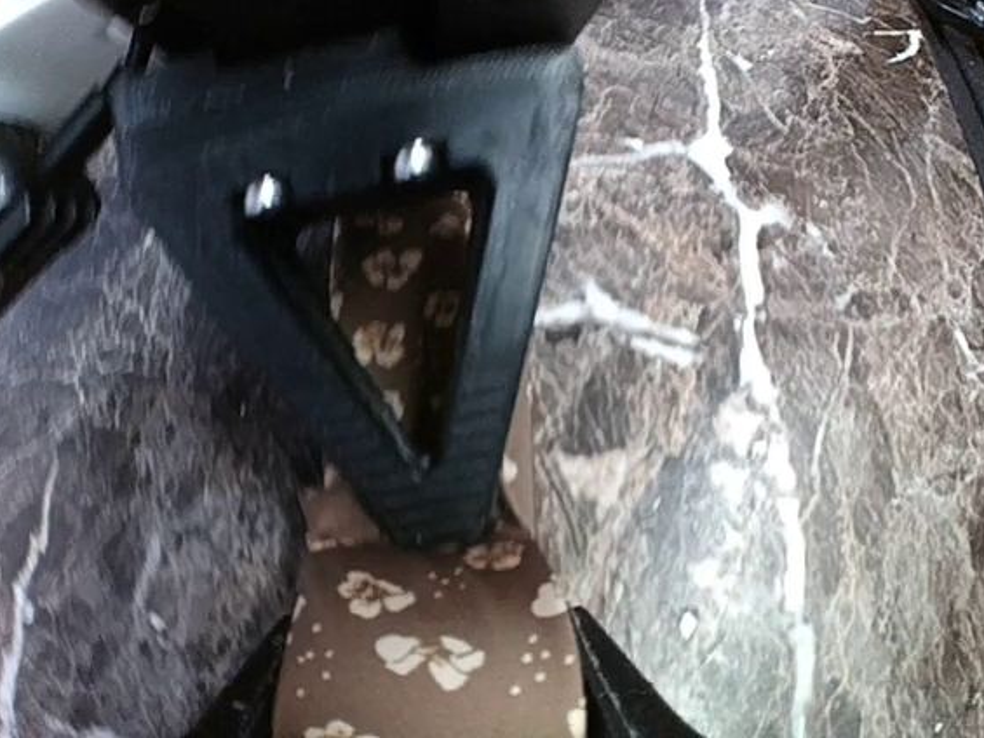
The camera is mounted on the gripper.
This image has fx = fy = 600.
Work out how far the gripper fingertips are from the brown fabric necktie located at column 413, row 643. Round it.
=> 2 cm
